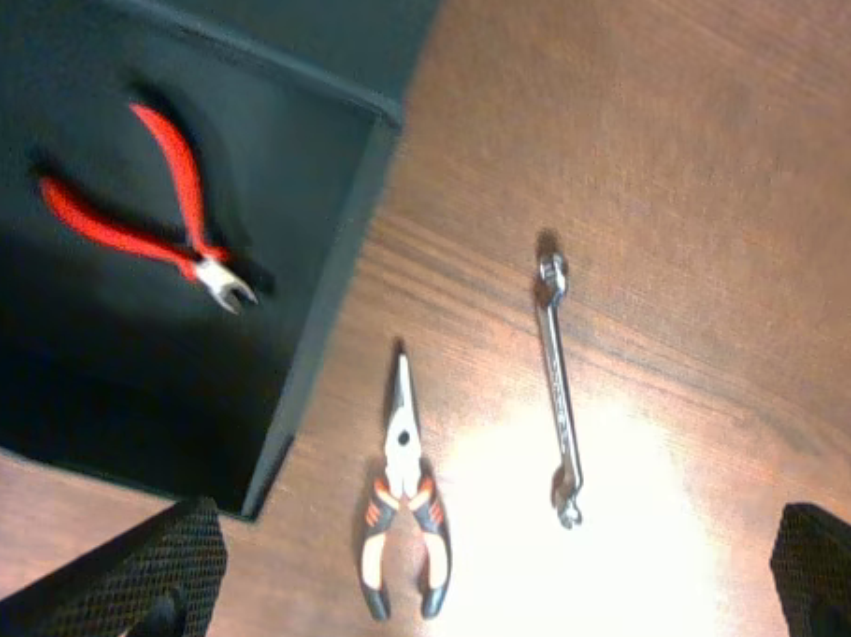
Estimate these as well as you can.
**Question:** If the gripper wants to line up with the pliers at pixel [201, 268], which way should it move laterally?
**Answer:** left

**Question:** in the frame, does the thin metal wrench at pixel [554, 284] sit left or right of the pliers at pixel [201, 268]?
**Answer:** right

